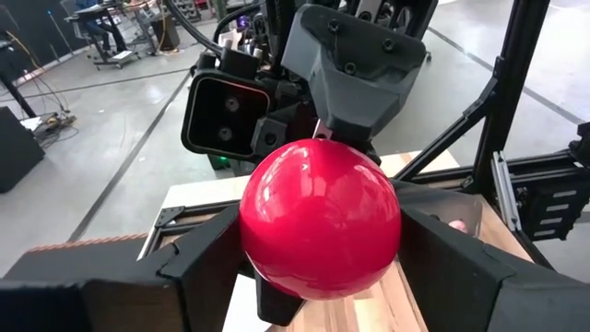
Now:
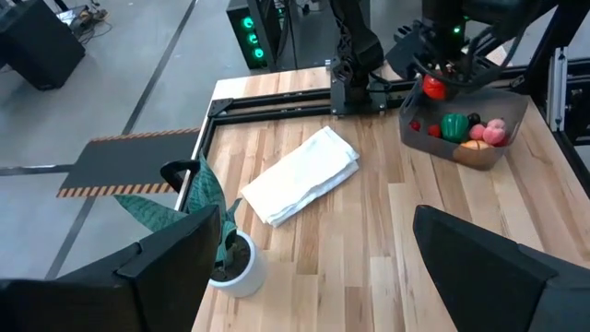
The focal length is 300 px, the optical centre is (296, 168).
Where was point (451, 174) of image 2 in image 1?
hidden
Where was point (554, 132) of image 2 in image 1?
[513, 231]
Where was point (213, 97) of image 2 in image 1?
[163, 205]
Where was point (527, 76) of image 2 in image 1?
[475, 176]
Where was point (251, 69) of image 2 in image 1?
[215, 170]
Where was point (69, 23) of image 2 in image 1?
[33, 129]
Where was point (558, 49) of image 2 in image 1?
[495, 152]
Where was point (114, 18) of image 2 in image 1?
[82, 124]
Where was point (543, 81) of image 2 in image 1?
[490, 181]
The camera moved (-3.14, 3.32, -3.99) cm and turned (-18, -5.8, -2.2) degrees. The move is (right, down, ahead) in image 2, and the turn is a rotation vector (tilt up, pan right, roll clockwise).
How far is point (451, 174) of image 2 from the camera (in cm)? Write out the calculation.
Same point in image 1: hidden, so can't triangulate
Estimated depth ~ 56.1 cm
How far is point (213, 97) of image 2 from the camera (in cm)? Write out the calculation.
Same point in image 1: (163, 205)
Lens distortion: small
Corrected for the turn = (163, 205) rotated by (18, 5.8, 2.2) degrees = (197, 106)
Disparity in x = 197 - 213 = -16 px
Pixels from centre = 197 - 296 = -99 px
Depth = (focal length * move right - pixels from centre * move ahead) / disparity = (300 * (-3.14) - (-99) * (-3.99)) / (-16) = (-942 - 395.01) / (-16) = -1337.01 / (-16) = 83.6 cm
